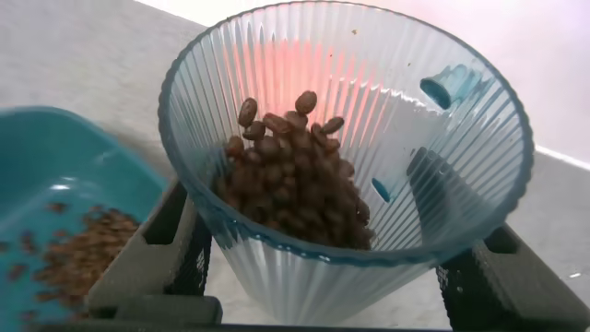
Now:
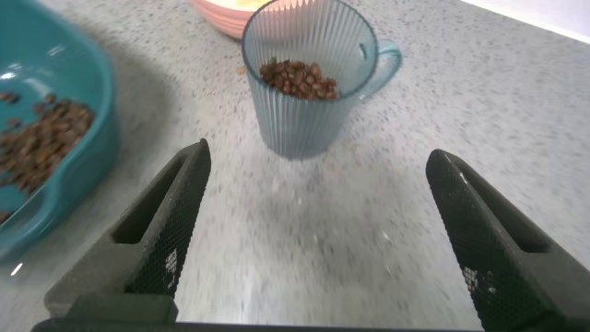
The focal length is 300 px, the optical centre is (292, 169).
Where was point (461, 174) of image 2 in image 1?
on the gripper
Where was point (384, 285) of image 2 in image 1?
out of view
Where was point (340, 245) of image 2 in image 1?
out of view
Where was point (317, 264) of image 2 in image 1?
out of view
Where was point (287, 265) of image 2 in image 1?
out of view
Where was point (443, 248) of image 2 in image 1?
out of view
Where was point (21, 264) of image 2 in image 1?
out of view
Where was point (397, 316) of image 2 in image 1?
out of view
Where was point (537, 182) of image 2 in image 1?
hidden
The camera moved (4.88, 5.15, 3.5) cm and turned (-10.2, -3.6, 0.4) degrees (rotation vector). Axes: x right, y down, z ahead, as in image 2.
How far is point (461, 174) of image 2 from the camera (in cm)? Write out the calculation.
Same point in image 1: it moves with the camera, so can't triangulate
Depth by eye ≈ 10.1 cm
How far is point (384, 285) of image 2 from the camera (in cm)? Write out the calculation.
Same point in image 1: out of view, so can't triangulate
Depth by eye ≈ 24.0 cm
